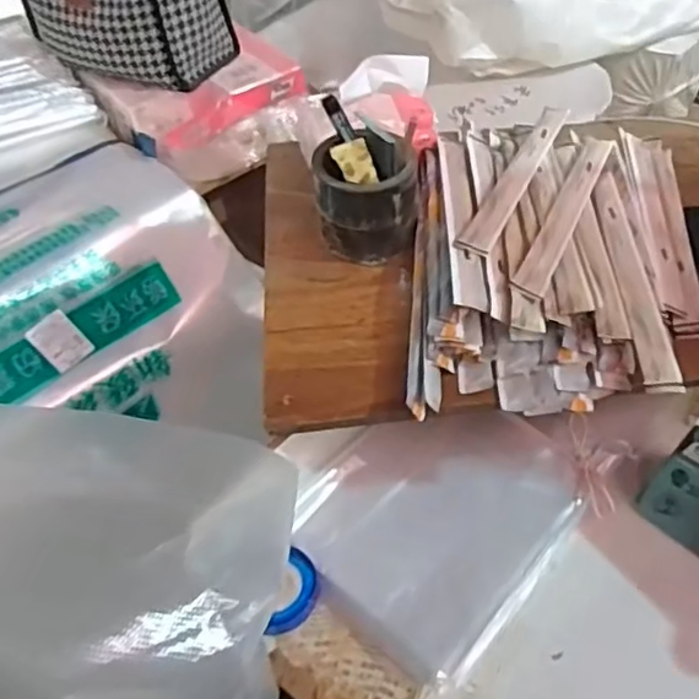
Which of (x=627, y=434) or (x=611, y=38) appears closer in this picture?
(x=627, y=434)

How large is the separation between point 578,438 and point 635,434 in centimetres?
6.4

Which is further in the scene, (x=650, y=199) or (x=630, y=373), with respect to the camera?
(x=650, y=199)

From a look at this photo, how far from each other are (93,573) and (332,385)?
292mm

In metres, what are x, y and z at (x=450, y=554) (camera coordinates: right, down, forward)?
(0.093, 0.182, 0.636)

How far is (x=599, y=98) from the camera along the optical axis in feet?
4.66

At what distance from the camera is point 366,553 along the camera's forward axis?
0.65 m

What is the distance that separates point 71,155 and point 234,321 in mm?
353

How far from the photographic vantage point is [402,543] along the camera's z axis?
64.9 cm

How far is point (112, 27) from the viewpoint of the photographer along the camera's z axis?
3.588 feet

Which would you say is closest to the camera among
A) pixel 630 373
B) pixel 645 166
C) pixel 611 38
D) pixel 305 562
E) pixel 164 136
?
pixel 630 373

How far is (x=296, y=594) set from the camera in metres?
0.63

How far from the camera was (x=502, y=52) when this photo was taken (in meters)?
1.43

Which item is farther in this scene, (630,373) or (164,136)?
(164,136)

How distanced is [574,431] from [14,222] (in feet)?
2.57

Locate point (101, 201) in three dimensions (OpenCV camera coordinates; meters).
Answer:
(-0.342, -0.210, 1.054)

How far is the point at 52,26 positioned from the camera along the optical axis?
1156 mm

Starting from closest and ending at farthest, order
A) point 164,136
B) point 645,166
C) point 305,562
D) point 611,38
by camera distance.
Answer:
point 305,562
point 645,166
point 164,136
point 611,38

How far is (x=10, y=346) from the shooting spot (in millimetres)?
960

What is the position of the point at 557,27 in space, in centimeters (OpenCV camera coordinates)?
(43.0, -66.4, 140.0)

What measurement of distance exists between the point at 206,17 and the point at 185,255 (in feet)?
1.23

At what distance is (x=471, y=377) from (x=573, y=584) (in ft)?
0.69

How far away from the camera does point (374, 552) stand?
64.8 centimetres
